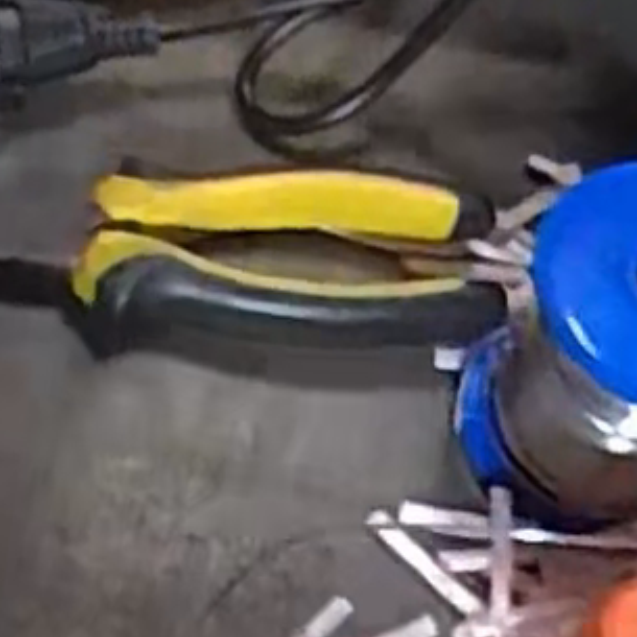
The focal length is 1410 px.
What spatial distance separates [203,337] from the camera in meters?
0.34

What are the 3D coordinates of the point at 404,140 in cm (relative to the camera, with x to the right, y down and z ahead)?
(2.3, -5.0, 39.9)

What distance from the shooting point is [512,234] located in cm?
38.4

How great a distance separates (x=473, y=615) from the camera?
0.33m

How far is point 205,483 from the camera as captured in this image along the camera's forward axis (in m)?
0.33

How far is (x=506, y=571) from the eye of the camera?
0.33 m

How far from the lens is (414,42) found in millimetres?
377

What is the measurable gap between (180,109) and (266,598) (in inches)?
5.54

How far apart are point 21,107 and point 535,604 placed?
17.6cm

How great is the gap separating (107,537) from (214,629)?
0.102 ft

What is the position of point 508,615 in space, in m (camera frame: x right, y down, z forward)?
(0.042, 0.066, 0.324)

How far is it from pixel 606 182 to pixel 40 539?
0.15 metres

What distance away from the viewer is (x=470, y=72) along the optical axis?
0.42 meters

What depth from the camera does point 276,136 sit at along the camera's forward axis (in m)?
0.39

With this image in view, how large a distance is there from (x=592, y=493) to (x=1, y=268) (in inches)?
5.96

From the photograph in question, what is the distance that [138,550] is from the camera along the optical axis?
316 mm

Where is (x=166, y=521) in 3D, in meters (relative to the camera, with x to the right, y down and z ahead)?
(-0.035, 0.046, 0.321)

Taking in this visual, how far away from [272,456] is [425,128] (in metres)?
0.11
